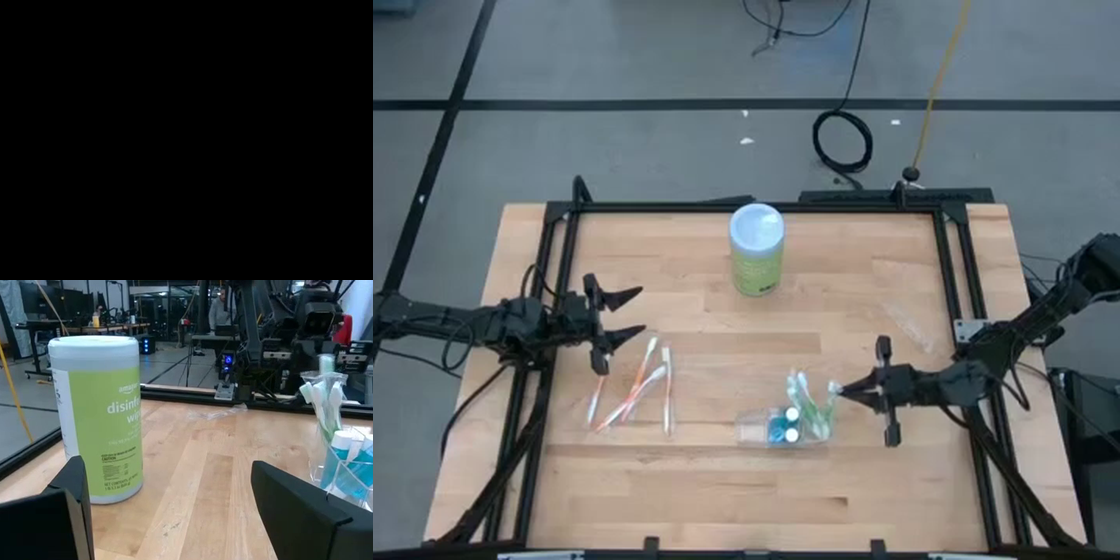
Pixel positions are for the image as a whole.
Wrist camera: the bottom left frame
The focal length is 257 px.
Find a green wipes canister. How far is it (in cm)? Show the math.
Position in the image: (96, 422)
Opposite edges: (60, 421), (140, 418)
Size in the image = sqrt((140 - 60)^2 + (421 - 418)^2) = 80 px
Actual size: about 10.1 cm
Distance from the camera = focal length * actual size / size in the image = 257 * 10.1 / 80 = 32.4 cm
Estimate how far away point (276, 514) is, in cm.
8.5
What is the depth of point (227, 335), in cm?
138.9
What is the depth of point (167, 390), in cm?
86.2
